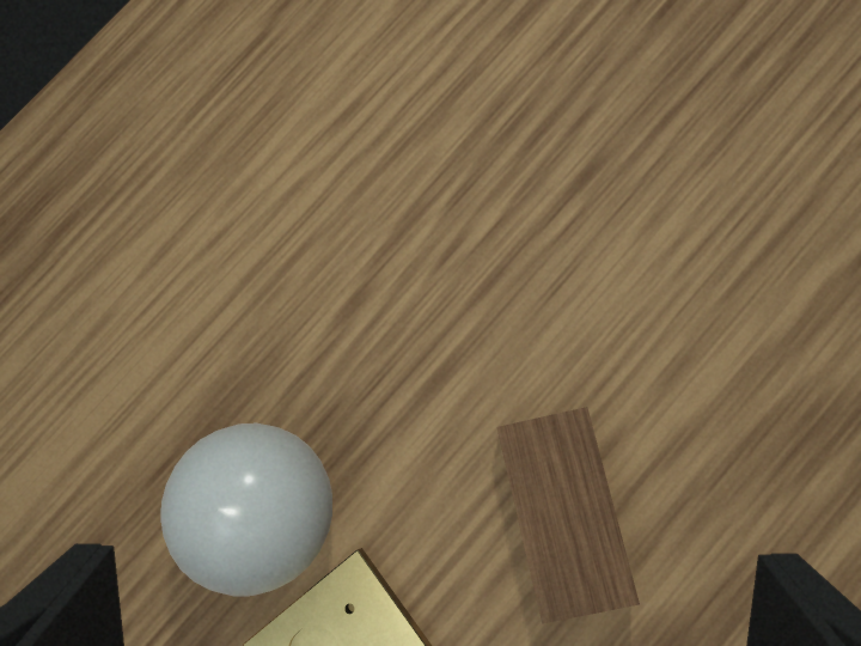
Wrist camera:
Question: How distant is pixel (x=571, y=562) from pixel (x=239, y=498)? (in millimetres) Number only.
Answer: 127

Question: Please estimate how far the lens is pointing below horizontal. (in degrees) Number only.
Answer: 74

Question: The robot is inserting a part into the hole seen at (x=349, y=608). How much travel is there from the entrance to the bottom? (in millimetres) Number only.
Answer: 6

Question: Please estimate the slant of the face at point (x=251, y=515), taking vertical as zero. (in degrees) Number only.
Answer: 67

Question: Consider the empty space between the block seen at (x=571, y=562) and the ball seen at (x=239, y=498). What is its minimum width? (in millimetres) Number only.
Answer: 70

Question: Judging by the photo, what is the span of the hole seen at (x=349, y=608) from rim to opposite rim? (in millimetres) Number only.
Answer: 4

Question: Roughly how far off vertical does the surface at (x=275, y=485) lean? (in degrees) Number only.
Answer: 52

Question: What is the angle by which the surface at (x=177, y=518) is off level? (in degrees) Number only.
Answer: 29

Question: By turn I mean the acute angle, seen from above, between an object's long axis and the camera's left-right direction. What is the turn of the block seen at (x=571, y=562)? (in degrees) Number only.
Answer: 78

